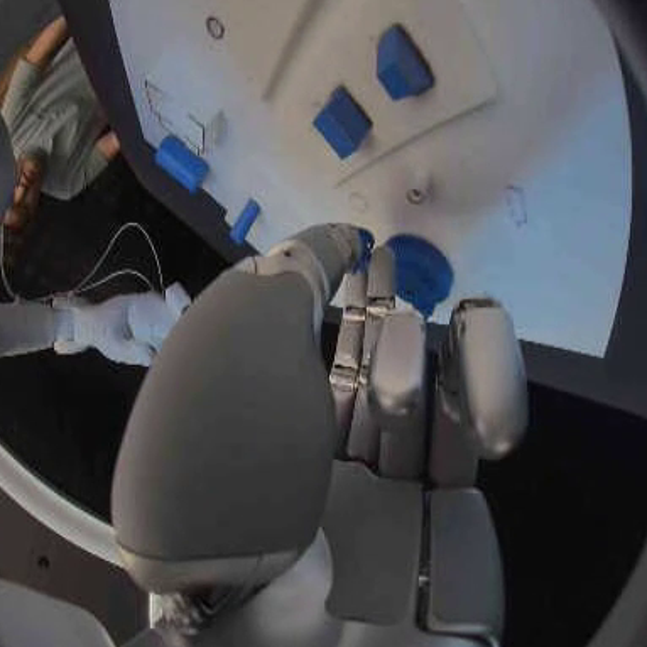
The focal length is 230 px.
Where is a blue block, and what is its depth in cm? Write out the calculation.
Location: (340, 122)
Edge pixels: (326, 103), (359, 144)
Size in the image = √((359 − 326)² + (144 − 103)²) = 53 px
True size ≈ 2.1 cm
Distance from the camera = focal length × true size / size in the image = 230 × 2.1 / 53 = 9.1 cm
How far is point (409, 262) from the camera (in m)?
0.148
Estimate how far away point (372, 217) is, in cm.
15.8
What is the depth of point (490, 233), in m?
0.100
